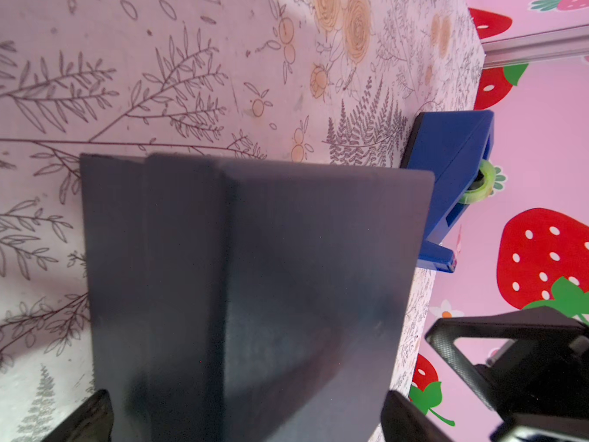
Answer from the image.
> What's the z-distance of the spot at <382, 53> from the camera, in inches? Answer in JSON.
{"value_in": 10}
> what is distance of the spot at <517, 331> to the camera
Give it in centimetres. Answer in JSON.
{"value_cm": 18}
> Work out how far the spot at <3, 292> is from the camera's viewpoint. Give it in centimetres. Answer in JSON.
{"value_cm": 8}
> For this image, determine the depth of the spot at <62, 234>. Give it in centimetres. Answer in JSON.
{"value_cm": 9}
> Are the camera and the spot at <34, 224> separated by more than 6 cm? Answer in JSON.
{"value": true}
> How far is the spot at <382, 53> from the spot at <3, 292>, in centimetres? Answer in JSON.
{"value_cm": 28}
